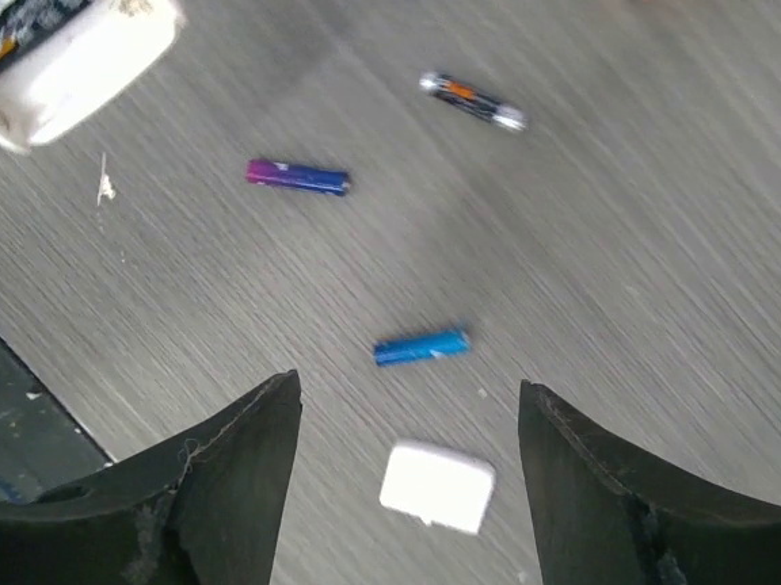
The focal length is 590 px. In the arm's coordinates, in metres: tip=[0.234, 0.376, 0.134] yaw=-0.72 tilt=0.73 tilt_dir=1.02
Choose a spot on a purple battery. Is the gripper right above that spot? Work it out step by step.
Purple battery: at (269, 172)
Going straight down, the gripper lands at: (450, 324)
Offset right in the picture ~ -0.077 m
Offset up in the picture ~ 0.064 m
Picture right, in the arm's axes = (cos(yaw), sin(yaw)) = (cos(-0.72), sin(-0.72)) = (0.752, -0.659)
Picture up, in the arm's axes = (-sin(yaw), cos(yaw)) = (0.659, 0.752)
Move = offset right * picture right + offset up * picture up = -0.077 * (0.752, -0.659) + 0.064 * (0.659, 0.752) = (-0.016, 0.099) m
Target = tip + move = (0.234, 0.376) + (-0.016, 0.099) = (0.218, 0.475) m
Distance to move = sqrt((-0.016)**2 + 0.099**2) = 0.100 m
Lined up (within 0.02 m)? 0.100 >= 0.02, so no
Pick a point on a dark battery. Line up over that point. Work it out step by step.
Dark battery: at (480, 104)
Going straight down, the gripper lands at: (450, 324)
Offset right in the picture ~ 0.012 m
Offset up in the picture ~ 0.090 m
Picture right, in the arm's axes = (cos(yaw), sin(yaw)) = (cos(-0.72), sin(-0.72)) = (0.752, -0.659)
Picture up, in the arm's axes = (-sin(yaw), cos(yaw)) = (0.659, 0.752)
Move = offset right * picture right + offset up * picture up = 0.012 * (0.752, -0.659) + 0.090 * (0.659, 0.752) = (0.068, 0.060) m
Target = tip + move = (0.234, 0.376) + (0.068, 0.060) = (0.302, 0.436) m
Distance to move = sqrt(0.068**2 + 0.060**2) = 0.091 m
Lined up before moving (within 0.02 m)? 0.091 >= 0.02, so no
